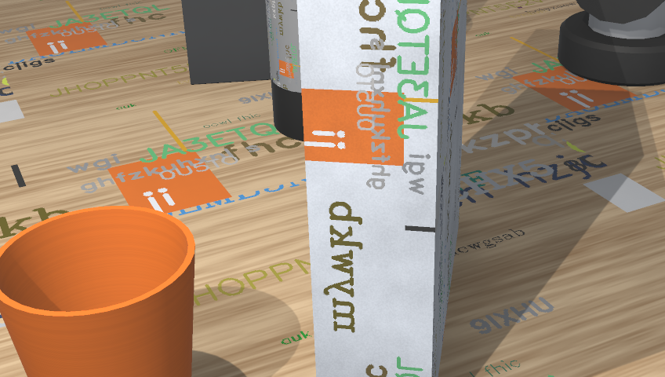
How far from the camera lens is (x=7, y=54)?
913 mm

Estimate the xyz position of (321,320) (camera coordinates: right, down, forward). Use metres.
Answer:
(-0.005, 0.059, 0.414)

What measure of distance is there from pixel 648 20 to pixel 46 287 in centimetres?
56.9

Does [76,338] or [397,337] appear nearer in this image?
[76,338]

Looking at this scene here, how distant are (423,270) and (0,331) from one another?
0.26m

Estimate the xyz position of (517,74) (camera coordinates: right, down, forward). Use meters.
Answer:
(0.163, -0.101, 0.825)

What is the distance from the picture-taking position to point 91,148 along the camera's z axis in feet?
2.36

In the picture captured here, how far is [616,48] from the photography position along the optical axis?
2.556 feet

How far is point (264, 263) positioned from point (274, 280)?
0.79 inches

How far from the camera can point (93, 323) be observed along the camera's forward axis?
357mm

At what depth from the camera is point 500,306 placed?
1.709ft

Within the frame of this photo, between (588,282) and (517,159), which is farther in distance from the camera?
(517,159)

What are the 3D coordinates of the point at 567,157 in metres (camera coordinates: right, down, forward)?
(0.171, -0.023, 0.679)

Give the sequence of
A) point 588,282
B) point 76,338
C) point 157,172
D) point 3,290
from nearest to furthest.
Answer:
1. point 76,338
2. point 3,290
3. point 588,282
4. point 157,172

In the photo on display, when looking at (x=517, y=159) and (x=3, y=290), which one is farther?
(x=517, y=159)

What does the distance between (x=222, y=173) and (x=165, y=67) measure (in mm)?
231

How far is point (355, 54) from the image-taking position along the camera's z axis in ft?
1.15

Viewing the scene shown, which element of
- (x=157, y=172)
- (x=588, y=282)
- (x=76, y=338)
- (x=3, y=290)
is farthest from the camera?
(x=157, y=172)

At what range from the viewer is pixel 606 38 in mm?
797

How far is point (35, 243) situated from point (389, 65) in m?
0.18

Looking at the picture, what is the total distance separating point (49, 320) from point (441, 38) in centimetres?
18.3

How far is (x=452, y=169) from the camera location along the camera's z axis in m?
0.49

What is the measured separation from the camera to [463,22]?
499 mm
